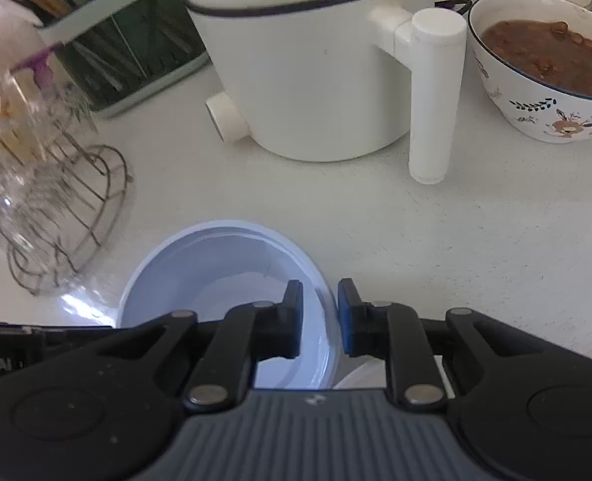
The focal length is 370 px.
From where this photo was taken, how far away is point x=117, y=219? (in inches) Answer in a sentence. The camera is 11.5 inches from point x=117, y=219.
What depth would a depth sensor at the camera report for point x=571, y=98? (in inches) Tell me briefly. 6.3 inches from the camera.
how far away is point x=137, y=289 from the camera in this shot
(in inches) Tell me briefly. 7.0 inches, roughly.
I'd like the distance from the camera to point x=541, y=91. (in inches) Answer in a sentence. It's roughly 6.8 inches from the lens.
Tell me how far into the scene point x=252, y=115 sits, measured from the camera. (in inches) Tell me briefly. Looks like 9.8 inches.
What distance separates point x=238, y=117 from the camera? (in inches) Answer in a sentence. The camera is 10.2 inches from point x=238, y=117.
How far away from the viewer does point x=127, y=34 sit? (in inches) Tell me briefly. Around 12.1 inches.
